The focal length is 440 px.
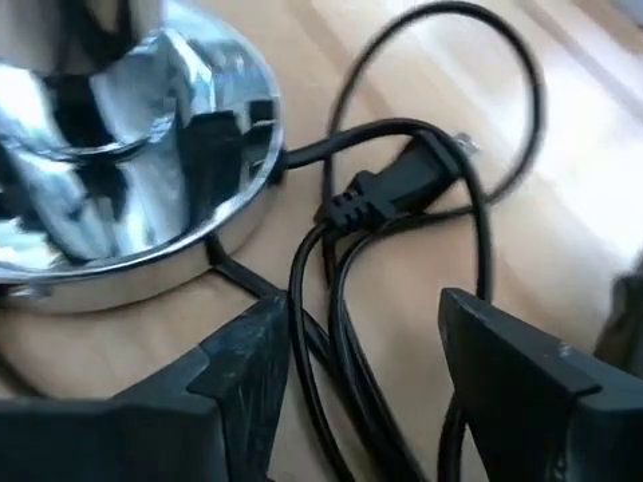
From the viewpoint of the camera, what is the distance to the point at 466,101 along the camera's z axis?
161 mm

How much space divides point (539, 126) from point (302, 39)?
0.310 ft

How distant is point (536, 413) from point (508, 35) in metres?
0.172

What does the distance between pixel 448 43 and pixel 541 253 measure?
0.314 ft

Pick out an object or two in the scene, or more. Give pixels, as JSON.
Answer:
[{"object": "black cord", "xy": [336, 301]}]

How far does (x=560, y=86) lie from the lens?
17.9cm

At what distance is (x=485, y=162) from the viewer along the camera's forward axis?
14.8 cm

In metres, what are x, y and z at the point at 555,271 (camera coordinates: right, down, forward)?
(0.072, 0.009, 0.131)

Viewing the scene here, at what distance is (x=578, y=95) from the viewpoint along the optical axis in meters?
0.179

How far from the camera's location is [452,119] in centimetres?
15.4

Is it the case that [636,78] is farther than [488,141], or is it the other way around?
[636,78]

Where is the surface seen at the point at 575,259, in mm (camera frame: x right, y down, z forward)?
(80, 6, 135)

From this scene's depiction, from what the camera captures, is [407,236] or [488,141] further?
[488,141]

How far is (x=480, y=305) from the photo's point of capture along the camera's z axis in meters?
0.092

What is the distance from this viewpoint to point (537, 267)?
131 millimetres

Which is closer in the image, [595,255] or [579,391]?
[579,391]

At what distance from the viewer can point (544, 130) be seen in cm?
16.3

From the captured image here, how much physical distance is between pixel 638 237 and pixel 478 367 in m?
0.102
